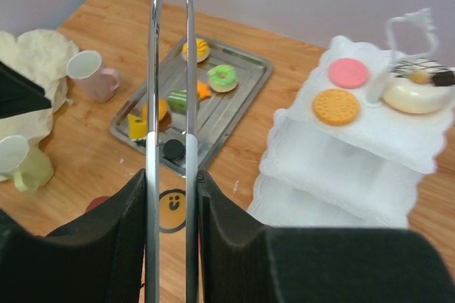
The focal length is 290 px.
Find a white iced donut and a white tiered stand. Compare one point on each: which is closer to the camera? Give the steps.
White iced donut: pixel (413, 94), depth ≈ 29.8 cm
White tiered stand: pixel (342, 173), depth ≈ 41.9 cm
Depths: 29.8 < 41.9
Answer: white iced donut
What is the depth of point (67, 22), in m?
0.917
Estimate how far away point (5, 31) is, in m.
0.826
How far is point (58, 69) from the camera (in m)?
0.746
